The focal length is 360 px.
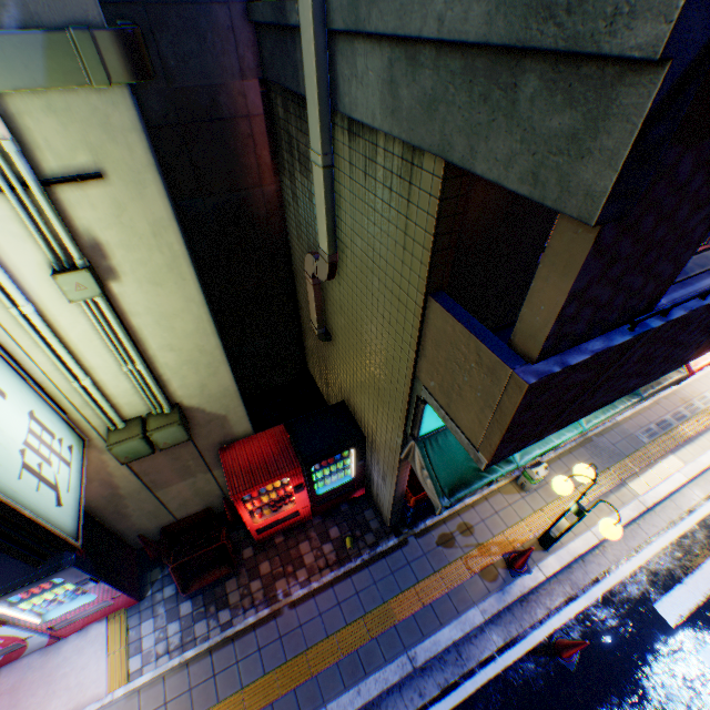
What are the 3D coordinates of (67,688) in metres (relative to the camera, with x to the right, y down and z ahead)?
(-4.30, 4.98, 5.30)

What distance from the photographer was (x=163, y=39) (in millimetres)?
4438

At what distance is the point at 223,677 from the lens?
5375mm

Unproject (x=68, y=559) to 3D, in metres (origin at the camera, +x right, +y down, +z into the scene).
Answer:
(-3.76, 2.69, 4.66)

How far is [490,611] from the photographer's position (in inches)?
233

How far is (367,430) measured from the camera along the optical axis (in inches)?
240

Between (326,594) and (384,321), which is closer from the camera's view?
(384,321)

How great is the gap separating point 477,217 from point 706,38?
1837mm

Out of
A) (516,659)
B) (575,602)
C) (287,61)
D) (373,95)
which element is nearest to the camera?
(373,95)

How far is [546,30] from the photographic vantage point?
1445 mm

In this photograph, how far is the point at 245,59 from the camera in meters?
4.90

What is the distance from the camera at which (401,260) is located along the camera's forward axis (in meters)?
3.28

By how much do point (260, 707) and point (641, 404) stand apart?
33.4 ft

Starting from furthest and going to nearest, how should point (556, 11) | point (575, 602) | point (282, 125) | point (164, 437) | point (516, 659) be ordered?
point (575, 602) > point (516, 659) > point (282, 125) > point (164, 437) > point (556, 11)

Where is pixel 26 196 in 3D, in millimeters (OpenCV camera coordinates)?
(-2617, -1258, 2824)

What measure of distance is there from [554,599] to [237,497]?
5729 millimetres

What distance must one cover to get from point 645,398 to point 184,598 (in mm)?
8582

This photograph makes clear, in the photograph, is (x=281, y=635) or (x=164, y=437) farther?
(x=281, y=635)

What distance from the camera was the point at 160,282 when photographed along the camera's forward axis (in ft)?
12.4

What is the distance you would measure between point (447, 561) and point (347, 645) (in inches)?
84.8

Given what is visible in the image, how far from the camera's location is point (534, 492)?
738cm

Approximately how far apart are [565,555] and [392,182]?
7.17 meters

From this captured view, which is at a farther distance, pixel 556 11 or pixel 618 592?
pixel 618 592
